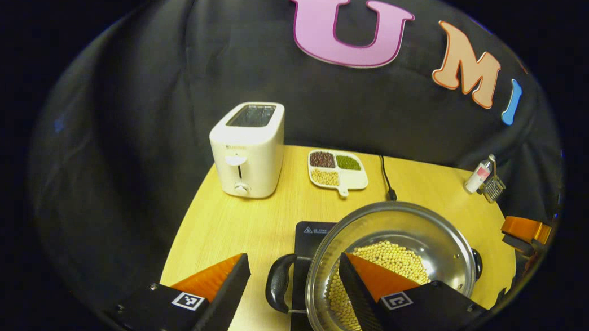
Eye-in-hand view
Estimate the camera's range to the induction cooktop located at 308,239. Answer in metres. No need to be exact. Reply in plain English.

The camera is separated from the induction cooktop located at 308,239 by 0.24 metres.

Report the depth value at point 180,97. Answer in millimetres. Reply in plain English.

Along the camera's viewing axis, point 180,97 is 448 millimetres out.

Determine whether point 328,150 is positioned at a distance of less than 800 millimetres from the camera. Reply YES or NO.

YES

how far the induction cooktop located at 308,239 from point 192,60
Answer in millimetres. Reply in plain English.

Straight-line distance, the induction cooktop located at 308,239 to point 192,60: 587 millimetres.

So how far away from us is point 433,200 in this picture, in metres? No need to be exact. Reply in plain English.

Relative to the camera, point 433,200 sits at a depth of 0.34 metres.

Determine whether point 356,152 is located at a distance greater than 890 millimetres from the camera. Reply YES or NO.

NO

